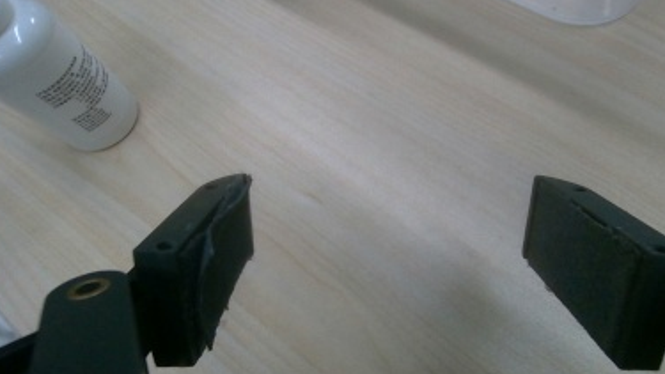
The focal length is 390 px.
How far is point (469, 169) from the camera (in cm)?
14.0
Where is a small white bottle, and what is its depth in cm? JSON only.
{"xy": [41, 73], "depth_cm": 11.2}
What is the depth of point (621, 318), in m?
0.07
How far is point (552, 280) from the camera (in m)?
0.09
